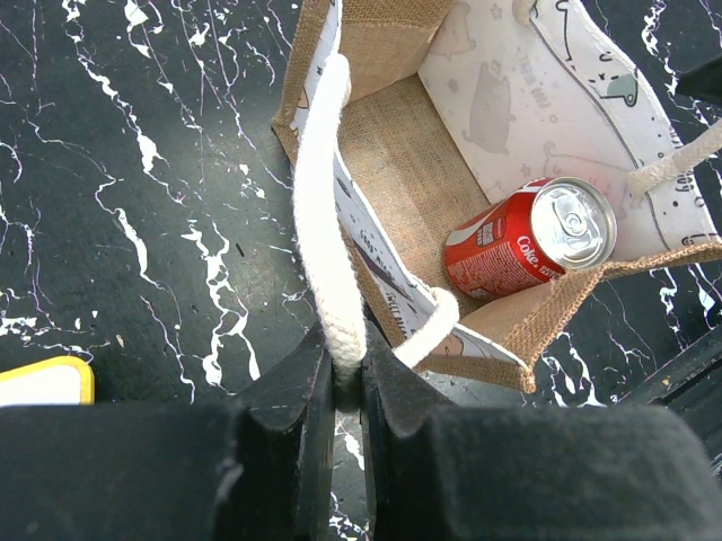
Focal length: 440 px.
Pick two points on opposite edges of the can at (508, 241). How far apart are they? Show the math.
Real span ≈ 11.6 cm
Edges: (445, 264), (610, 206)
Span in pixels = √((610 − 445)² + (264 − 206)²) = 175 px
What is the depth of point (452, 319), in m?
0.171
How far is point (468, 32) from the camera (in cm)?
28.1
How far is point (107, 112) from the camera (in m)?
0.312
